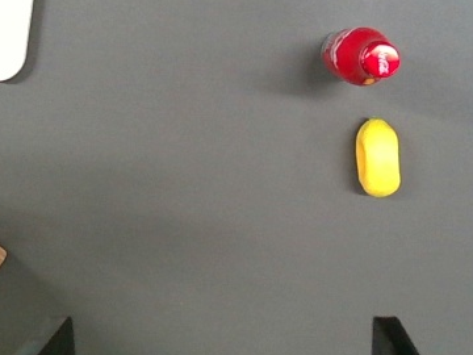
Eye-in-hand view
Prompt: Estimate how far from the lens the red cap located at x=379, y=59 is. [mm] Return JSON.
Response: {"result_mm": 376}

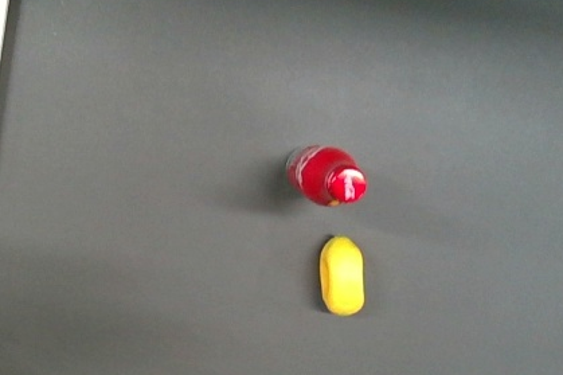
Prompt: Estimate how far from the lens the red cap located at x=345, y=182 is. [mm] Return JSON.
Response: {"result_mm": 376}

